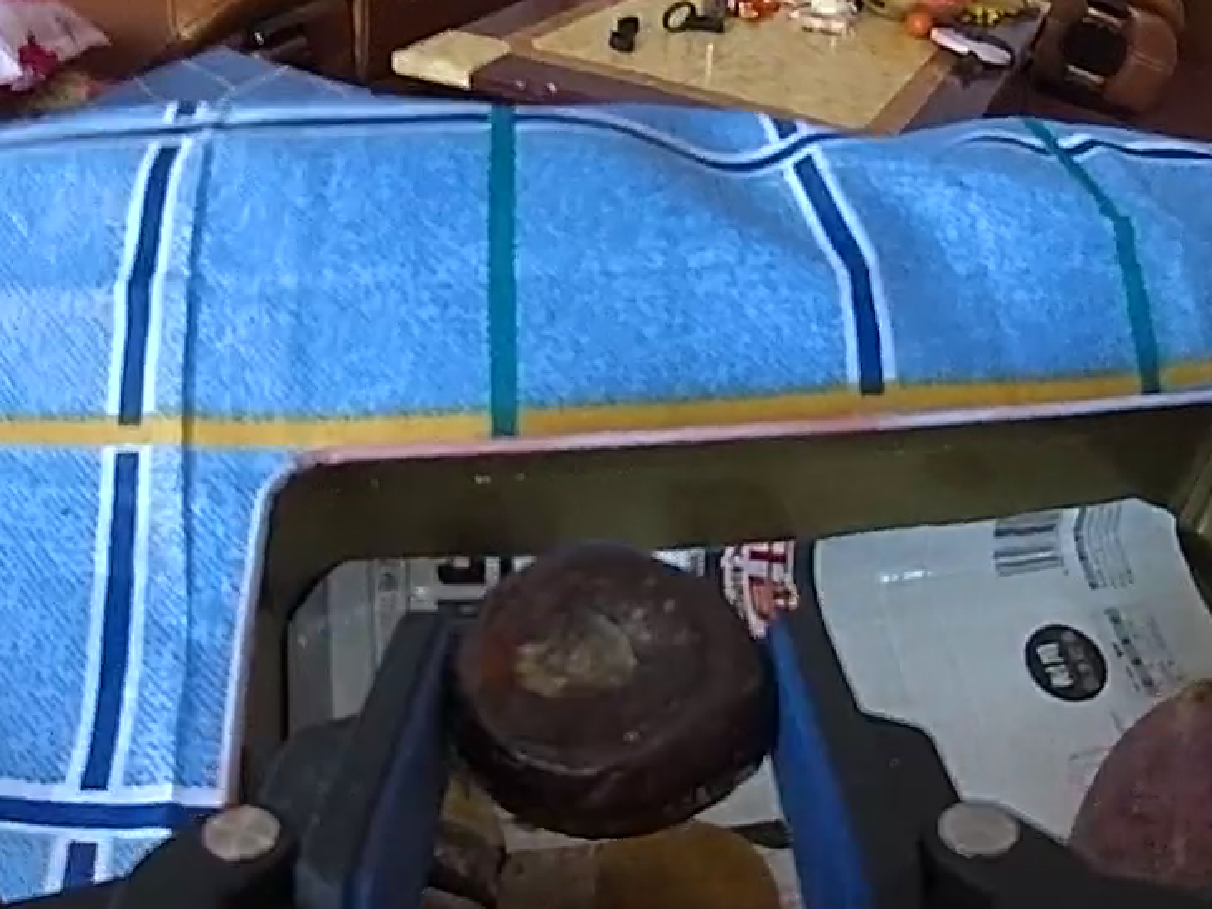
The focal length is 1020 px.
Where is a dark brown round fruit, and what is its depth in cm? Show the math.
Pixel: (614, 685)
Opposite edges: (470, 772), (738, 613)
Size in the image = sqrt((738 - 470)^2 + (772 - 613)^2) = 312 px
Physical size: about 3.5 cm
Distance = focal length * physical size / size in the image = 1020 * 3.5 / 312 = 11.4 cm
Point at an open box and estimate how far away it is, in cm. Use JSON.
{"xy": [771, 470], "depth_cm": 18.3}
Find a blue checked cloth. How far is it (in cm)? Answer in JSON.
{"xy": [473, 312], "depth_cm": 20.9}
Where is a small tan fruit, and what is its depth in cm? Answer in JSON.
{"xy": [688, 901], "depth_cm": 12.7}
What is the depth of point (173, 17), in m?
1.57
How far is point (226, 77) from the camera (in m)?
1.26
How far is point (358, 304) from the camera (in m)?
0.21
